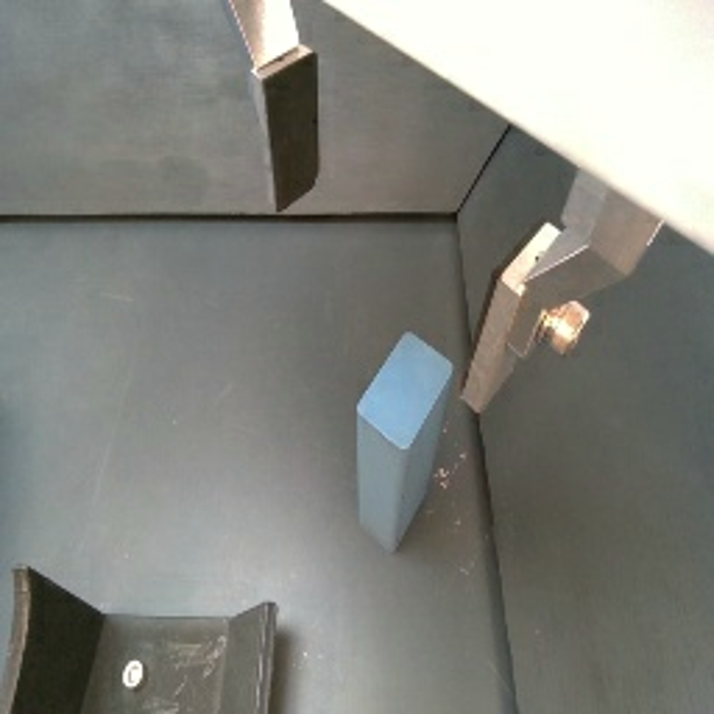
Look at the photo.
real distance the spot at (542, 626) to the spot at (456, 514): 7 cm
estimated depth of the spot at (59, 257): 38 cm
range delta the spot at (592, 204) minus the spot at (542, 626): -13 cm
